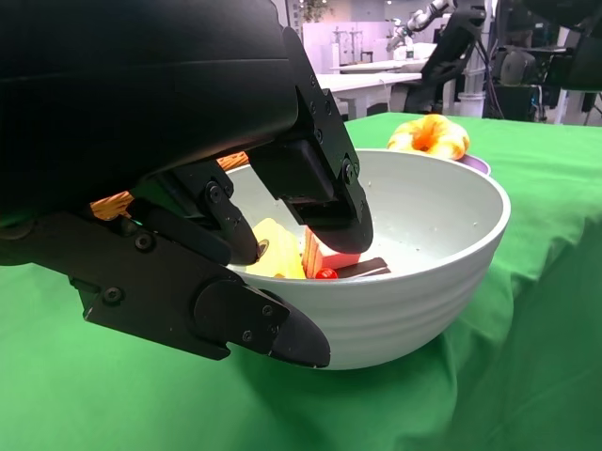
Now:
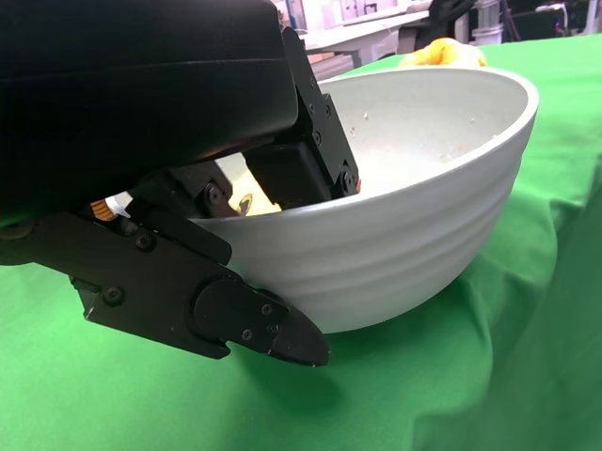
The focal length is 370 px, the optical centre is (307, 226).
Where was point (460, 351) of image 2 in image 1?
[432, 389]
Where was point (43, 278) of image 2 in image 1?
[58, 285]
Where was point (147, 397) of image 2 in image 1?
[169, 404]
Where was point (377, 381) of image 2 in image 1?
[366, 406]
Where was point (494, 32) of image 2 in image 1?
[477, 98]
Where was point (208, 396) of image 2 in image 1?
[224, 408]
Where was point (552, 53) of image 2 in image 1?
[524, 136]
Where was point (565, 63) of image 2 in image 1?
[534, 148]
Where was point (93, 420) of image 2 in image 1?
[121, 419]
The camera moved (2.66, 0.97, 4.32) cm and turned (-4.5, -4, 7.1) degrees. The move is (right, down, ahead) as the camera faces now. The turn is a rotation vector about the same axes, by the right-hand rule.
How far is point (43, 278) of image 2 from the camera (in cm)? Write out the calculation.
Match in image 1: (58, 285)
Lens distortion: small
Without the rotation = (58, 285) rotated by (4.5, 4, -7.1) degrees = (103, 281)
Shift in x = 103 − 43 = 60 px
Pixels from centre = 103 − 307 = -204 px
Depth = (focal length × move right − pixels from centre × move ahead) / shift = (370 × 2.66 − (-204) × 4.32) / 60 = (984.2 − (-881.28)) / 60 = 1865.48 / 60 = 31.1 cm
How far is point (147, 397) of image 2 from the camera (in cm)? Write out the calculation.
Match in image 1: (169, 404)
Lens distortion: small
Without the rotation = (169, 404) rotated by (4.5, 4, -7.1) degrees = (222, 379)
Shift in x = 222 − 147 = 75 px
Pixels from centre = 222 − 307 = -85 px
Depth = (focal length × move right − pixels from centre × move ahead) / shift = (370 × 2.66 − (-85) × 4.32) / 75 = (984.2 − (-367.2)) / 75 = 1351.4 / 75 = 18.0 cm
